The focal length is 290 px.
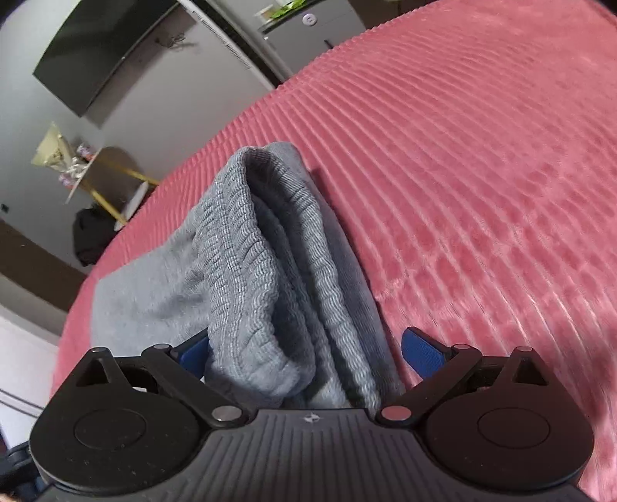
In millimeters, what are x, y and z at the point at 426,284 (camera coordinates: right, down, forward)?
(61, 10, 145)

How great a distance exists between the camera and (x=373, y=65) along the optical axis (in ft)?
1.01

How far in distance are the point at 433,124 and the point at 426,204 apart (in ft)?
0.28

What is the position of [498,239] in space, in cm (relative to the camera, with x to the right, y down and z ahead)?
(9.9, -1.3, 13.1)

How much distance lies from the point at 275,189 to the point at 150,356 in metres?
0.11

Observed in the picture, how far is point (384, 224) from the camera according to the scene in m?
0.18

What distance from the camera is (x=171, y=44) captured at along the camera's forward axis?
3.926 ft

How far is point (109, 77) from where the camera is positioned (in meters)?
1.13

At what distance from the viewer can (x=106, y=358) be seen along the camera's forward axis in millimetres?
70

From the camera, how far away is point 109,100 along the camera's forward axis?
4.264ft

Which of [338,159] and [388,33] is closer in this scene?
[338,159]

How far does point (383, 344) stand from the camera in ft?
0.46

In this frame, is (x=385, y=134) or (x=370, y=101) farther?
(x=370, y=101)

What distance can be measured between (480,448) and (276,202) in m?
0.14

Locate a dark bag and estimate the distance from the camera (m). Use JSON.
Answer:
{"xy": [92, 239], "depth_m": 1.538}

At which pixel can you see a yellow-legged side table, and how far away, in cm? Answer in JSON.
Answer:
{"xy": [108, 206], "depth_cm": 145.7}

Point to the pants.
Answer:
[246, 251]

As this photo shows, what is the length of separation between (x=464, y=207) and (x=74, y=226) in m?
2.34

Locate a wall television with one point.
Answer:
[103,50]

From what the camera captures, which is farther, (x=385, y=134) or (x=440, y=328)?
(x=385, y=134)

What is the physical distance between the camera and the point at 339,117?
278 millimetres
